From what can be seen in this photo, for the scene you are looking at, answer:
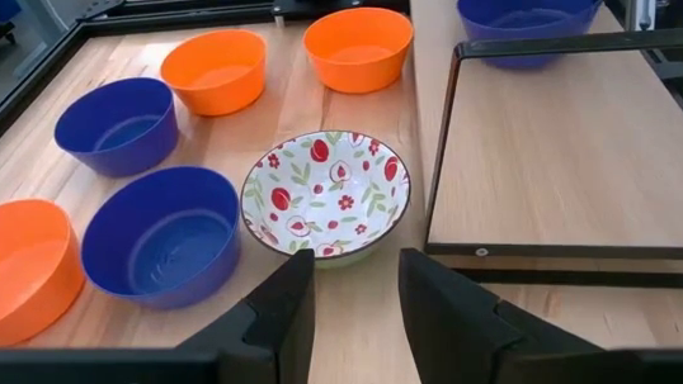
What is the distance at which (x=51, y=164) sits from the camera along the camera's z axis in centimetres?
42.4

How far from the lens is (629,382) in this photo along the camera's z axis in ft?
0.126

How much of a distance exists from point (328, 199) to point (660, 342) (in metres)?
0.239

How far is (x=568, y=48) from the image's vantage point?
15.5 cm

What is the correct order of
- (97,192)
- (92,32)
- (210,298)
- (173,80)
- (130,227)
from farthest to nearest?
(92,32)
(173,80)
(97,192)
(130,227)
(210,298)

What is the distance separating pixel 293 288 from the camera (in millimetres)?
80

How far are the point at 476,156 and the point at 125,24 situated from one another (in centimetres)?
56.9

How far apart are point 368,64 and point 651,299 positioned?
0.298 meters

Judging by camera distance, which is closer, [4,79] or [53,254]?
[53,254]

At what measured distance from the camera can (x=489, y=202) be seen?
282 millimetres

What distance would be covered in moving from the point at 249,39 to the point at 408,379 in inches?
15.72

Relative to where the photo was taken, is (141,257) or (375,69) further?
(375,69)

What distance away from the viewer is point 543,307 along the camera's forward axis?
278mm

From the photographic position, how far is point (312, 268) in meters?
0.093

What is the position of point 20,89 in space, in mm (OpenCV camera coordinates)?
(-407, -131, 501)

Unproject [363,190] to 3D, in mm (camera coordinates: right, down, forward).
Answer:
(17, -1, 333)

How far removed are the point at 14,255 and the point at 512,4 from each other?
517 millimetres

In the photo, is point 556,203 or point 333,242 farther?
point 333,242

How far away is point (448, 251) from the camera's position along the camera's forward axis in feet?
0.875

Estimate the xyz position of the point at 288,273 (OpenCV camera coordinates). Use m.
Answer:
(-0.011, 0.018, 0.088)

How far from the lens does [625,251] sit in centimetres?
25.3

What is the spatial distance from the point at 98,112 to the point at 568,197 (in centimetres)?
44.8

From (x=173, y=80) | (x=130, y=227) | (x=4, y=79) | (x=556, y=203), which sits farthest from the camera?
(x=4, y=79)
